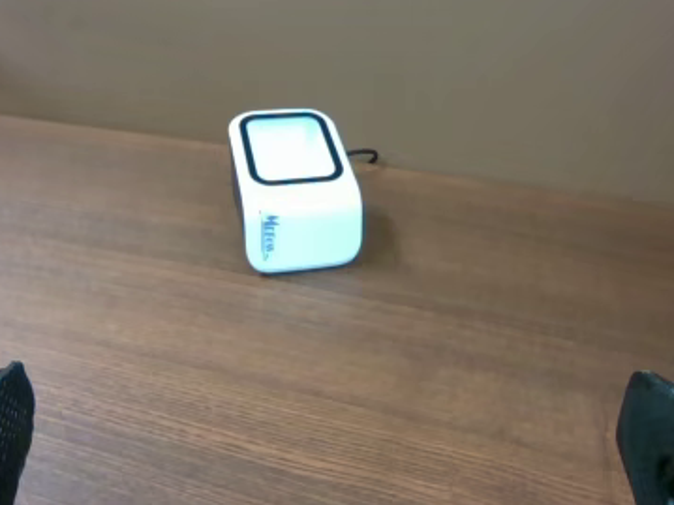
Prompt: Tell me whether the scanner @ (x=291, y=192) is left or right of the end effector.
Response: Left.

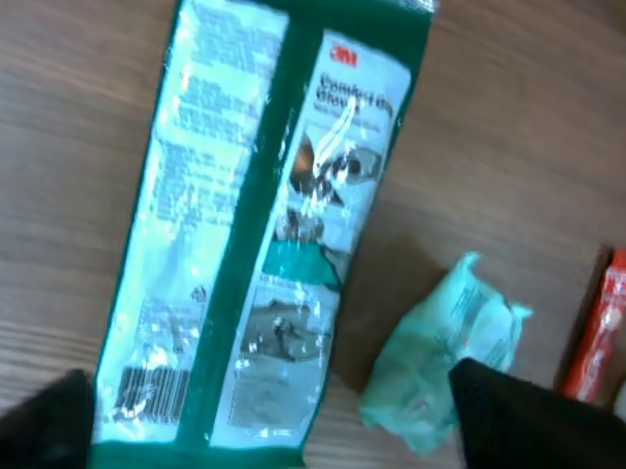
Prompt: Tell me whether the barcode @ (x=151, y=390) is left or right of the end effector.
Response: Left.

